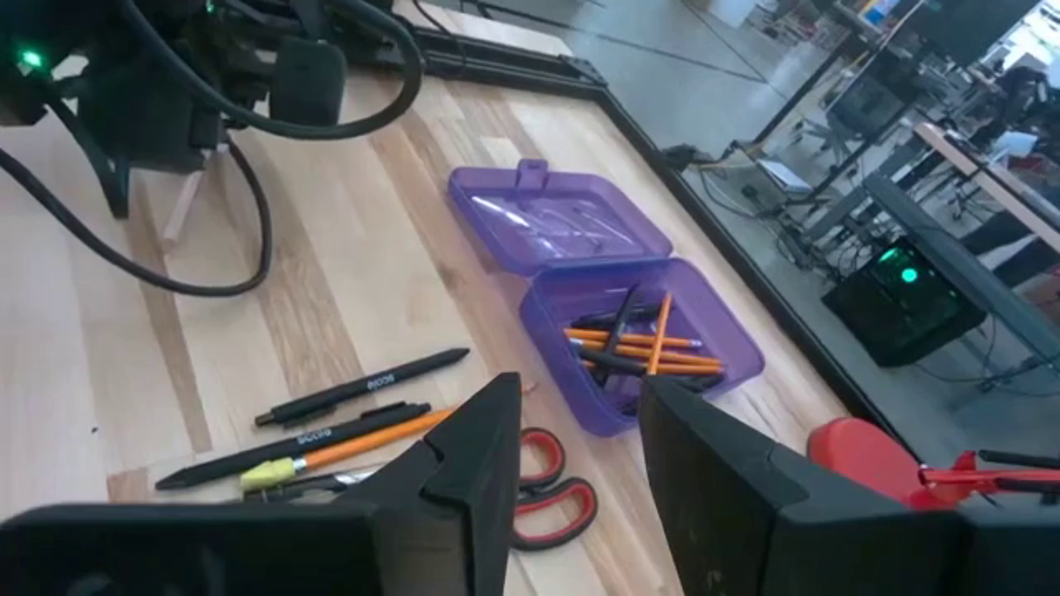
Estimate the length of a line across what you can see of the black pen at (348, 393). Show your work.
Actual size: about 14.1 cm
Edge pixels: (258, 425), (468, 353)
Size in the image = sqrt((468 - 258)^2 + (425 - 353)^2) = 222 px
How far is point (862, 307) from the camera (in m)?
2.66
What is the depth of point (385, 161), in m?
0.48
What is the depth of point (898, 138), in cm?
314.3
